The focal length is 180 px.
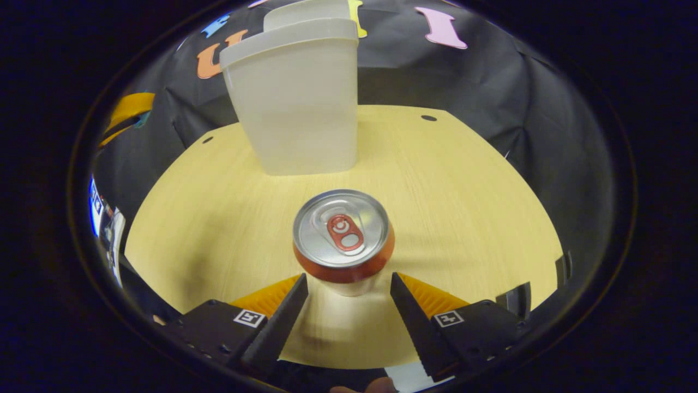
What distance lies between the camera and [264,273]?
6.99 inches

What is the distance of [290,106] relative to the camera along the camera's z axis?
0.184m

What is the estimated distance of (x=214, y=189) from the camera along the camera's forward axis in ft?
0.926

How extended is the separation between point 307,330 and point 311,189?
0.211 meters

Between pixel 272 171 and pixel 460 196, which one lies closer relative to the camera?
pixel 460 196

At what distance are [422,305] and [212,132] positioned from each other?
0.953m

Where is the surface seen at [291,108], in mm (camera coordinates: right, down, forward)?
(-72, -155, 188)

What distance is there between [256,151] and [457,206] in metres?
0.321

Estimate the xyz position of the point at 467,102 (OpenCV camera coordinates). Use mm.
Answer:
(486, -510, 455)

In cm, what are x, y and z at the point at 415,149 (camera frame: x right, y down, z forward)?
(13.5, -14.3, 31.2)

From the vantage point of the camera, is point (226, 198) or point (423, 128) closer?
point (226, 198)

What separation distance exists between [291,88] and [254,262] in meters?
0.246

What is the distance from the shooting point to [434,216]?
21.1cm

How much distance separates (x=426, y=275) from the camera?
0.166 m

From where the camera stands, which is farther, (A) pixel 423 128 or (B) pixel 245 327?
(A) pixel 423 128

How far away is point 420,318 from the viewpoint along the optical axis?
79 mm

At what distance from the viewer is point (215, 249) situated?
7.77 inches

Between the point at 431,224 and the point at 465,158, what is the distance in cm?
22.1

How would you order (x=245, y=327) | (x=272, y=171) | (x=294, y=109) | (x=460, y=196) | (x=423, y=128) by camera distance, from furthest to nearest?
(x=423, y=128)
(x=272, y=171)
(x=460, y=196)
(x=294, y=109)
(x=245, y=327)

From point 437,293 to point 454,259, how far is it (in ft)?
0.304

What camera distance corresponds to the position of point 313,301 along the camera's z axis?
0.158 m

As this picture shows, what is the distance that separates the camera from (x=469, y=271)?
160mm

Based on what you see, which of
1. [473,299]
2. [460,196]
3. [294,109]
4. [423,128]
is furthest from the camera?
[423,128]
